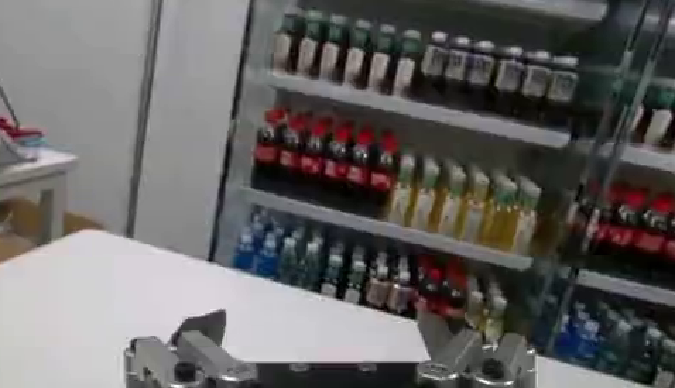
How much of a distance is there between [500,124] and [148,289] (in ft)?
3.497

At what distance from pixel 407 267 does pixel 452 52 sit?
25.92 inches

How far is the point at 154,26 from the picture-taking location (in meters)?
1.986

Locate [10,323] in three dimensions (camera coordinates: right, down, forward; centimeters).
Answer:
(-32.8, 13.0, 43.4)

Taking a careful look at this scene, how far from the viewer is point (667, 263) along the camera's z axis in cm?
137.5

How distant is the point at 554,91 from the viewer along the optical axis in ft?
4.434

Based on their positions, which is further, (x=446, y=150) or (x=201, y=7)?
(x=201, y=7)

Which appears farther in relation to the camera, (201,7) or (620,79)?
(201,7)

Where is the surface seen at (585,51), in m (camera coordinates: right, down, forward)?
(0.687, -0.397, 1.370)

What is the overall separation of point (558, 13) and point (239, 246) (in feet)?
3.658

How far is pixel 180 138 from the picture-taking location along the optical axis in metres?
2.060

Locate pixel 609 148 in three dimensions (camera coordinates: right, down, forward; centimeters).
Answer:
(66.8, -11.0, 121.3)

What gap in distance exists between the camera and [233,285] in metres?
0.636

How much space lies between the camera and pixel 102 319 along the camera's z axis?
48.0 centimetres

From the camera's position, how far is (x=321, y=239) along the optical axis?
1516 millimetres

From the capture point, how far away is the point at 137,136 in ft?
6.743

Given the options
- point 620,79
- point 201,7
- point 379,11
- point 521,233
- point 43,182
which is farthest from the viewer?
point 201,7

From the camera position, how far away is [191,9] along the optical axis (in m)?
1.973

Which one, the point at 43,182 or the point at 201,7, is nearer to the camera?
the point at 43,182

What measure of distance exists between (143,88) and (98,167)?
45.0cm

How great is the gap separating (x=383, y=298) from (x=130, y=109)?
1.441 meters

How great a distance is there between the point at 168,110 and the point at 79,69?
1.577ft

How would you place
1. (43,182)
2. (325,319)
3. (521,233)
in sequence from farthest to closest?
(521,233), (43,182), (325,319)
